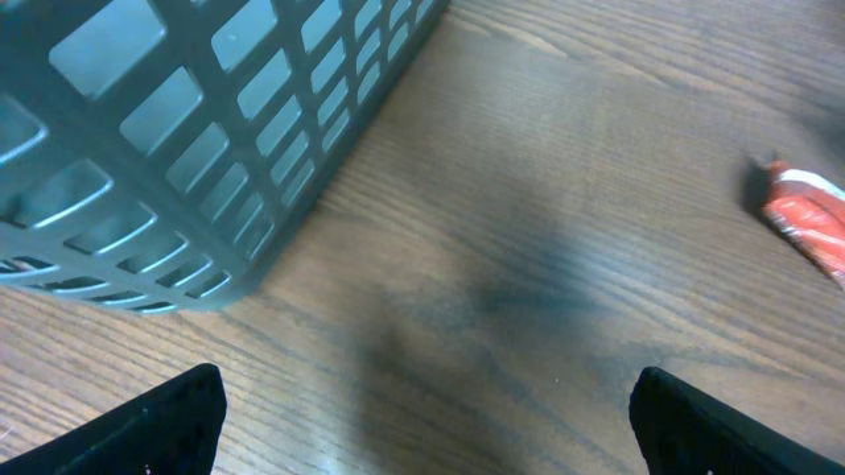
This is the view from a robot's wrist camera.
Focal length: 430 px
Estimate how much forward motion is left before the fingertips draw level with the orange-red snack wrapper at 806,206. Around 15.2 centimeters
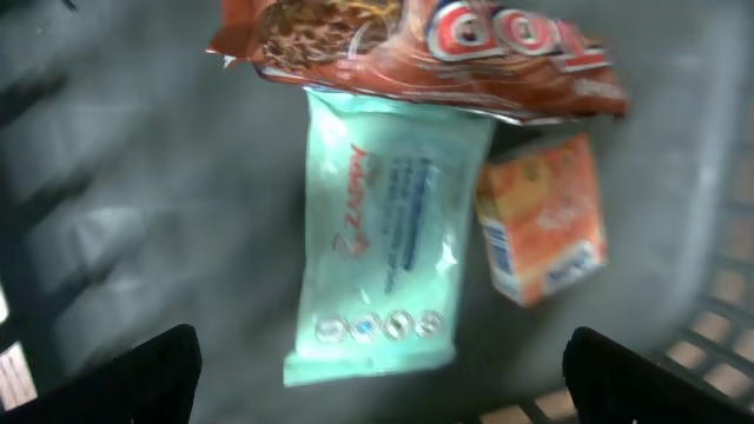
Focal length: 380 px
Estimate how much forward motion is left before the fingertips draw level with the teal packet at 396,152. Around 8.1 centimeters
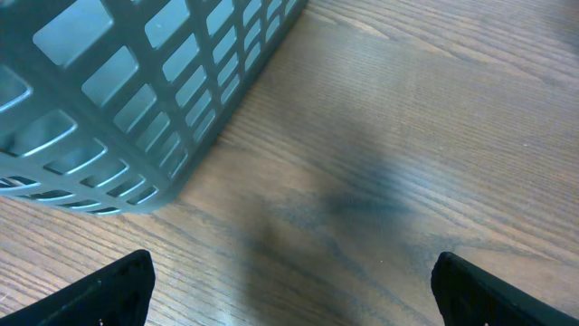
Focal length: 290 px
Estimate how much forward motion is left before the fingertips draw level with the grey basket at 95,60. Around 3.5 centimeters
